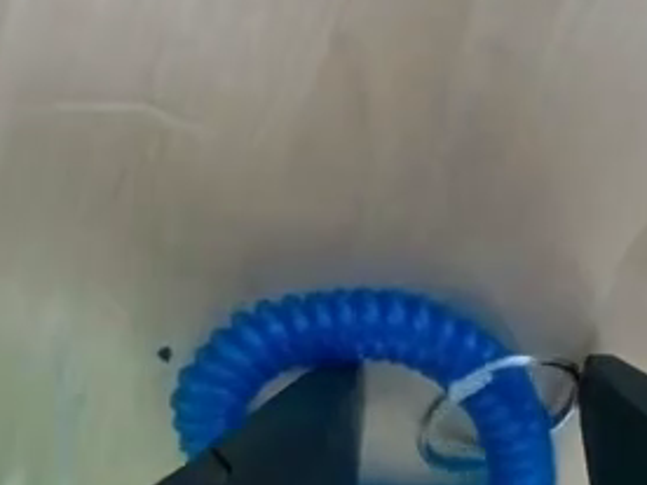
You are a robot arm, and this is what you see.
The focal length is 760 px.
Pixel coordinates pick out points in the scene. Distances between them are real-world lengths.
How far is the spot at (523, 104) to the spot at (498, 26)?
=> 1.0 centimetres
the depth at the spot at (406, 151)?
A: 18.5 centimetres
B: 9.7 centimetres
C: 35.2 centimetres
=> B
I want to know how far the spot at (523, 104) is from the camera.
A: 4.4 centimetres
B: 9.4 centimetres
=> B
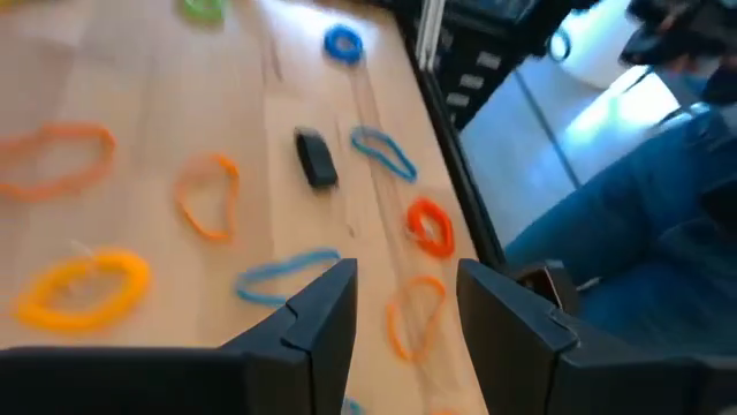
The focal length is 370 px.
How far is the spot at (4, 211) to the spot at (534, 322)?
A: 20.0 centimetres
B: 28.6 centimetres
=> B
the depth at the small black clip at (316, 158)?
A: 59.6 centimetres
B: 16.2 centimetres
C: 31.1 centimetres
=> C
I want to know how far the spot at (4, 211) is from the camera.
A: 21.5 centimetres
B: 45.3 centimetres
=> A
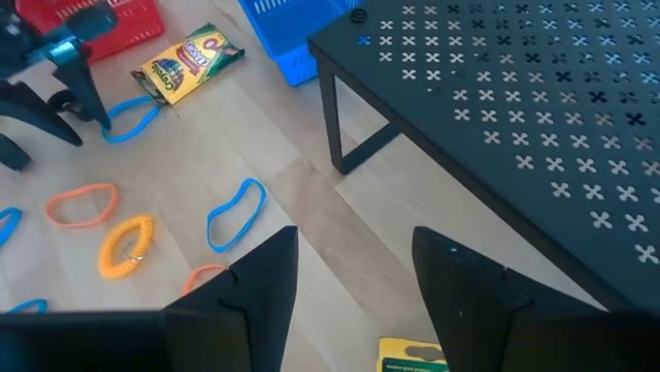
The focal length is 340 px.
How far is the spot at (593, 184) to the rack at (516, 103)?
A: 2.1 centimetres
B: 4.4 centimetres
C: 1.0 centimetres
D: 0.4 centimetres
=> B
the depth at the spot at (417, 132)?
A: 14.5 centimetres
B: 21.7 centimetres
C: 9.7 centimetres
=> A
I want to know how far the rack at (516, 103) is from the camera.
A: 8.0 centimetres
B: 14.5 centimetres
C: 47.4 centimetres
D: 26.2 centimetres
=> B
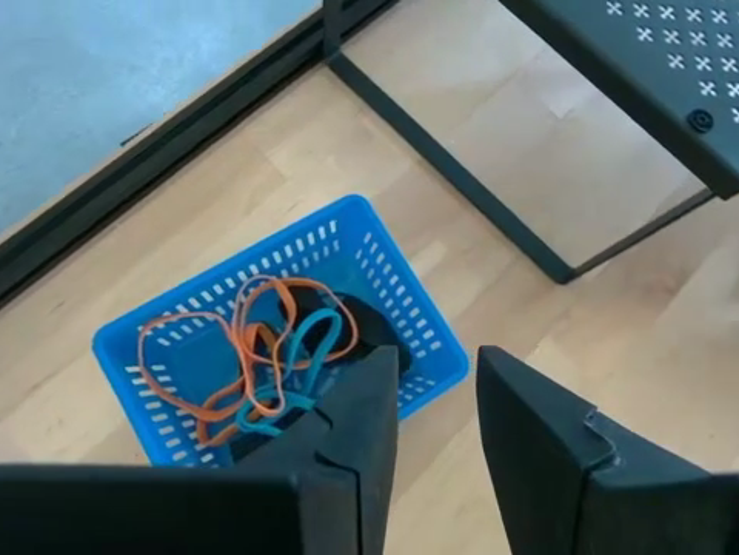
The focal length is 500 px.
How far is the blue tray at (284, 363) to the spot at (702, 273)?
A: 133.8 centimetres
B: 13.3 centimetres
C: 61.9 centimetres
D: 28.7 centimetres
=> D
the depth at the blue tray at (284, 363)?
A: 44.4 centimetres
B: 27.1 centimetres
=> B
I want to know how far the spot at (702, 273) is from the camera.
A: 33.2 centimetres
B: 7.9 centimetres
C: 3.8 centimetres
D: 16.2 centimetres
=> A
